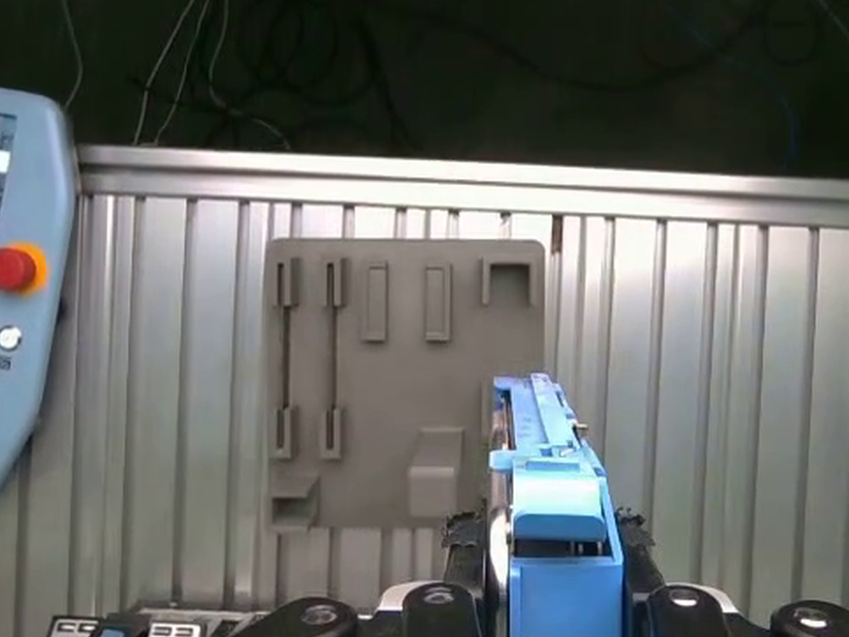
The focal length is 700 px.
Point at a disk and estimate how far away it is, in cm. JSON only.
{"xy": [540, 439], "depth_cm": 17.4}
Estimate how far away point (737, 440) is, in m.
0.536
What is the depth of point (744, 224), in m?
0.536
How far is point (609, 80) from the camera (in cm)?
137.7
